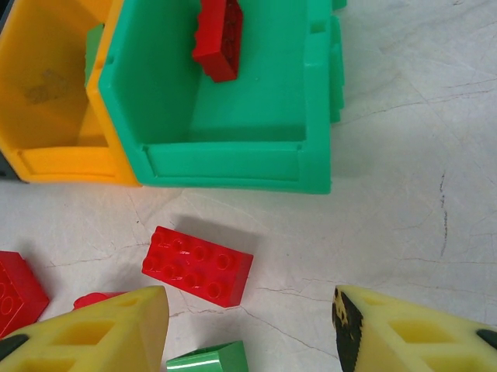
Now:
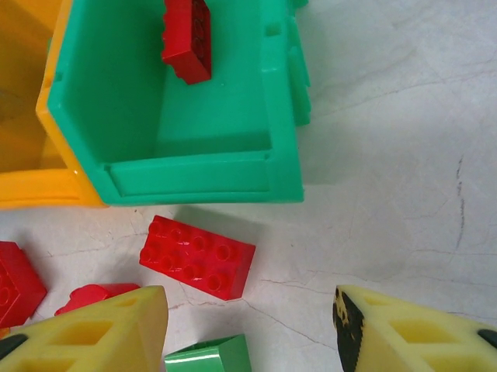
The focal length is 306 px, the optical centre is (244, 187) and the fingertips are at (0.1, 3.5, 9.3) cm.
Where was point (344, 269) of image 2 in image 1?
[337, 277]
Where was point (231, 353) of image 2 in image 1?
[230, 358]
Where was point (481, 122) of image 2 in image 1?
[461, 140]
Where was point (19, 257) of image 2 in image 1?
[22, 267]
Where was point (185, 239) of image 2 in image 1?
[186, 249]
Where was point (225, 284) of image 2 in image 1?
[224, 292]
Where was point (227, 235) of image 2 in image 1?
[226, 245]
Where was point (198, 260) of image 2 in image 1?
[198, 268]
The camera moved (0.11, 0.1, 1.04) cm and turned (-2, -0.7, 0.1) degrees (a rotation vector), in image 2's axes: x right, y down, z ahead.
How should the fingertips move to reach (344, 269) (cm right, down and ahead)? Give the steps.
Same point in image 1: (337, 277)
Lens distortion: small
With the camera's turn undone = (337, 277) rotated by (2, 0.7, -0.1) degrees = (340, 266)
Shift in x = 340 - 344 = -4 px, too small to triangulate
Depth ≈ 15.8 cm
Right of the camera = (x - centre x) * depth / focal length = (344 - 244) * 15.8 / 306 = 5.2 cm
Down from the camera = (y - centre y) * depth / focal length = (269 - 187) * 15.8 / 306 = 4.2 cm
From the fingertips = (right, down, depth) - fingertips = (5.2, 4.2, 15.8) - (0.1, 3.5, 9.3) = (5.1, 0.7, 6.5) cm
Would the fingertips close on that exact spot? no
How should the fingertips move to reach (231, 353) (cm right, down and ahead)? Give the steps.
Same point in image 1: (230, 358)
Lens distortion: small
With the camera's turn undone = (230, 358) rotated by (2, 0.7, -0.1) degrees = (234, 344)
Shift in y = 344 - 353 = -9 px, too small to triangulate
Depth ≈ 15.0 cm
Right of the camera ≈ -0.6 cm
Down from the camera ≈ 8.3 cm
From the fingertips = (right, down, depth) - fingertips = (-0.6, 8.3, 15.0) - (0.1, 3.5, 9.3) = (-0.7, 4.8, 5.7) cm
Would the fingertips close on that exact spot? no
